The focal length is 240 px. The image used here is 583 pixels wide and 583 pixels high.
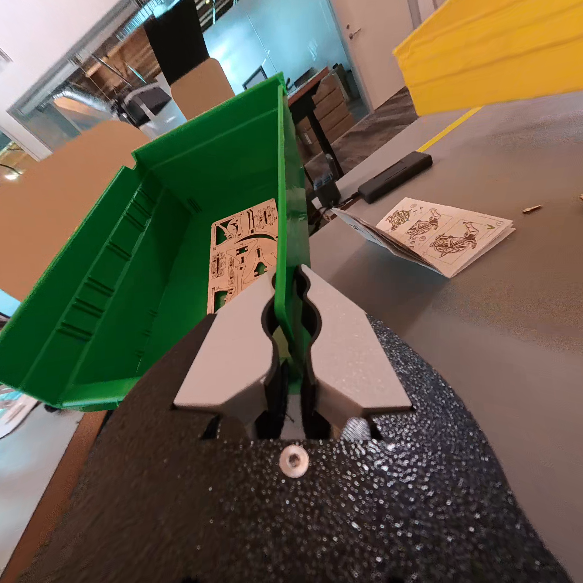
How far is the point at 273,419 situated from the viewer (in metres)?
0.22

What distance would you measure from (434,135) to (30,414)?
109.4cm

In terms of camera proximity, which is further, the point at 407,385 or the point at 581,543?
the point at 581,543

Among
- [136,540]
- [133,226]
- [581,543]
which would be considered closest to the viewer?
[136,540]

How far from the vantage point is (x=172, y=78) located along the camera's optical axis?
47.72 inches

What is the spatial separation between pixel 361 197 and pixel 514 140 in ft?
0.80

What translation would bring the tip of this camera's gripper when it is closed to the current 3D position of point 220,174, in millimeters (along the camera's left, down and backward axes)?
(93, -139, -170)

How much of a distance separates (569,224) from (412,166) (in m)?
0.27

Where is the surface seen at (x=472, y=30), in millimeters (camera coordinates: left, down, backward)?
(-206, -297, -278)

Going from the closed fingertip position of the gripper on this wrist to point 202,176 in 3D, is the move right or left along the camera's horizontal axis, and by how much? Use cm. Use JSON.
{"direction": "left", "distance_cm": 11.9}

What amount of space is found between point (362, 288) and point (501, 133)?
1.165 feet

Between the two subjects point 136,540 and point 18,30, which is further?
point 18,30

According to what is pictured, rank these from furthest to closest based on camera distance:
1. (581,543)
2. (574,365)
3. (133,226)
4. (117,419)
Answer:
(133,226) > (574,365) > (581,543) > (117,419)

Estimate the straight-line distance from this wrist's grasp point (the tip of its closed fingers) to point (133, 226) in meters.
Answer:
0.23

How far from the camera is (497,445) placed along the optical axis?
168 mm

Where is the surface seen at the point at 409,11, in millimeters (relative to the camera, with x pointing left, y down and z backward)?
(-1536, -3647, -3184)

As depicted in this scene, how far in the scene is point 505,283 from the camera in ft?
0.78

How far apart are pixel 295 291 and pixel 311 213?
20.46 inches

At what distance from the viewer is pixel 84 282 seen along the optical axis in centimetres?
22.0

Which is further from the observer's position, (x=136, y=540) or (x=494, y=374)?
(x=494, y=374)

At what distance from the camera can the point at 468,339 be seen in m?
0.22

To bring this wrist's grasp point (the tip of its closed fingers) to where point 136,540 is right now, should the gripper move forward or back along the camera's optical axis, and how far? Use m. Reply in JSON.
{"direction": "back", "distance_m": 0.112}

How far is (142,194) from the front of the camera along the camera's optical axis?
0.30 m

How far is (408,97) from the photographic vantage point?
313.1 centimetres

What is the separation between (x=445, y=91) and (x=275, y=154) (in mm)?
272

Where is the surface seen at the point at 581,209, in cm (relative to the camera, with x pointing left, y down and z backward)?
(-28.9, -8.2, -24.4)

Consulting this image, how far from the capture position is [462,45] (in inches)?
11.60
